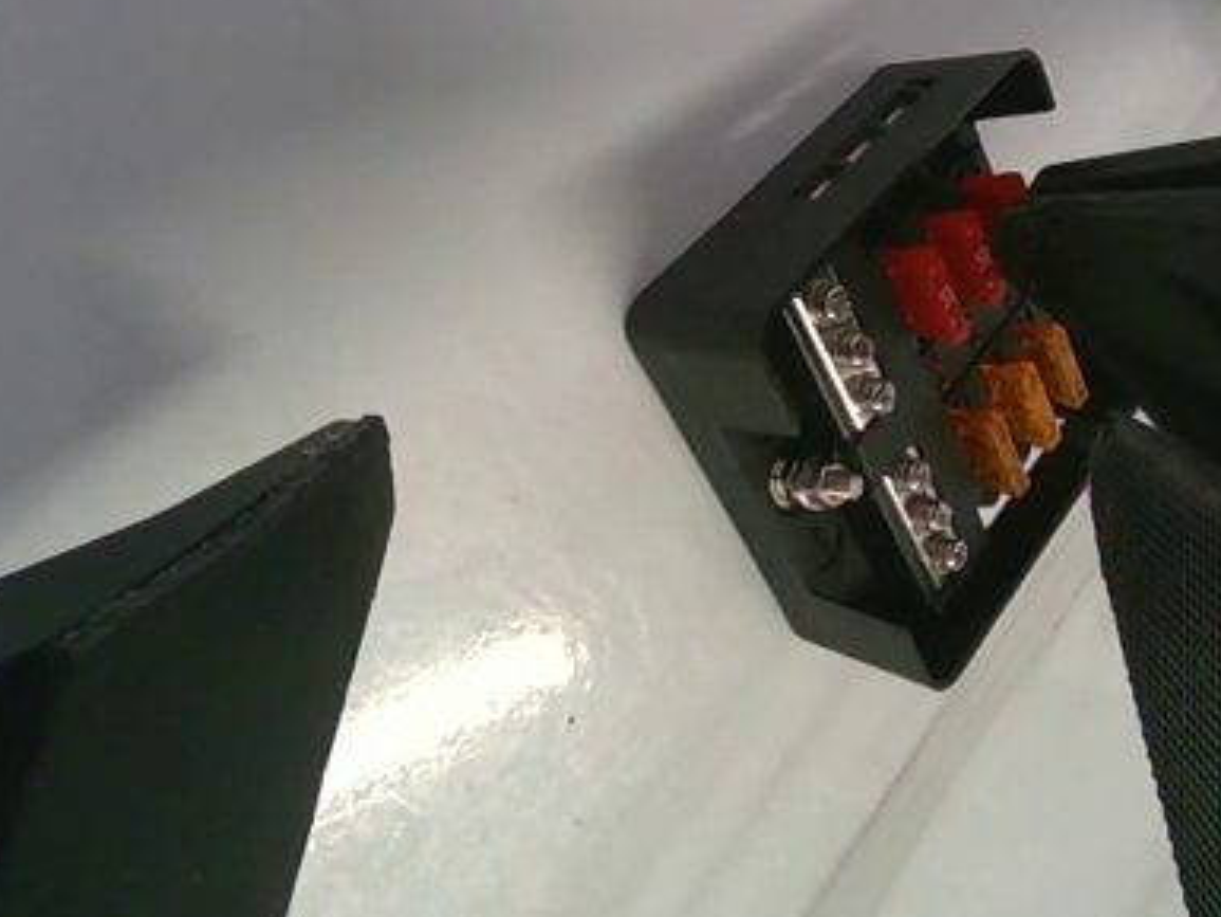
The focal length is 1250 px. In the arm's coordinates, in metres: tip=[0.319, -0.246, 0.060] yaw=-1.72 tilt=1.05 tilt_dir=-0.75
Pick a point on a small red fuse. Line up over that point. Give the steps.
Small red fuse: pixel (918, 271)
Going straight down, the gripper lands at: (455, 384)
Error right in the image ≈ 0.069 m
Error up in the image ≈ 0.015 m
Image right, in the arm's axes = (cos(yaw), sin(yaw)) = (cos(-1.72), sin(-1.72)) = (-0.149, -0.989)
Image up, in the arm's axes = (-sin(yaw), cos(yaw)) = (0.989, -0.149)
Move = error right × image right + error up × image up = 0.069 × (-0.149, -0.989) + 0.015 × (0.989, -0.149) = (0.005, -0.070) m
Goal = tip + move = (0.319, -0.246) + (0.005, -0.070) = (0.324, -0.316) m
Length of the move = √(0.005² + (-0.070)²) = 0.070 m
Lined up before the move (within 0.02 m)? 0.070 ≥ 0.02, so no
